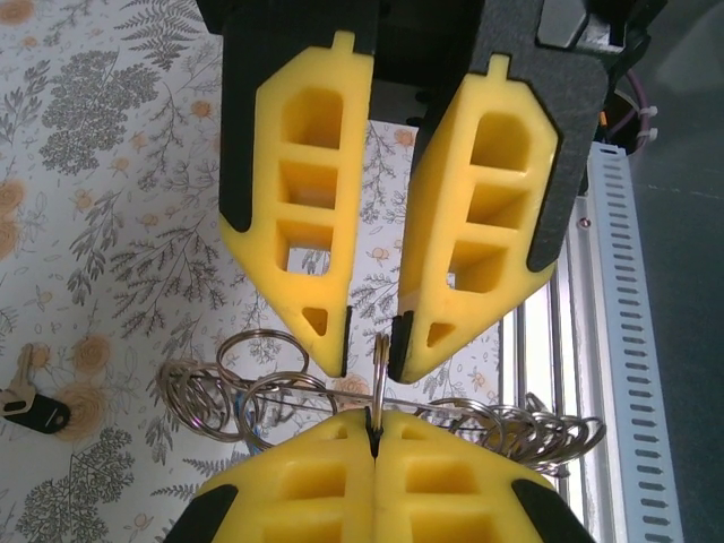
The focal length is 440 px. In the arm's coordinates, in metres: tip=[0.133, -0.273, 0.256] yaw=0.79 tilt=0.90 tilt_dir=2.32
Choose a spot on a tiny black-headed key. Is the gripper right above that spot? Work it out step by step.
Tiny black-headed key: at (28, 404)
Going straight down, the gripper lands at: (358, 468)
Offset right in the image ~ -0.236 m
Offset up in the image ~ 0.044 m
Image right, in the arm's axes = (cos(yaw), sin(yaw)) = (cos(0.79), sin(0.79)) = (0.704, 0.710)
Image up, in the arm's axes = (-sin(yaw), cos(yaw)) = (-0.710, 0.704)
Move = offset right * image right + offset up * image up = -0.236 * (0.704, 0.710) + 0.044 * (-0.710, 0.704) = (-0.197, -0.137) m
New position = tip + move = (0.133, -0.273) + (-0.197, -0.137) = (-0.064, -0.410) m
Distance to move = sqrt((-0.197)**2 + (-0.137)**2) = 0.240 m
Lined up (within 0.02 m)? 0.240 >= 0.02, so no
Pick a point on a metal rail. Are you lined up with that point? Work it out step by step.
Metal rail: at (605, 341)
Going straight down, the gripper lands at: (358, 468)
Offset right in the image ~ 0.204 m
Offset up in the image ~ 0.094 m
Image right, in the arm's axes = (cos(yaw), sin(yaw)) = (cos(0.79), sin(0.79)) = (0.704, 0.710)
Image up, in the arm's axes = (-sin(yaw), cos(yaw)) = (-0.710, 0.704)
Move = offset right * image right + offset up * image up = 0.204 * (0.704, 0.710) + 0.094 * (-0.710, 0.704) = (0.077, 0.211) m
New position = tip + move = (0.133, -0.273) + (0.077, 0.211) = (0.210, -0.062) m
Distance to move = sqrt(0.077**2 + 0.211**2) = 0.225 m
Lined up (within 0.02 m)? 0.225 >= 0.02, so no
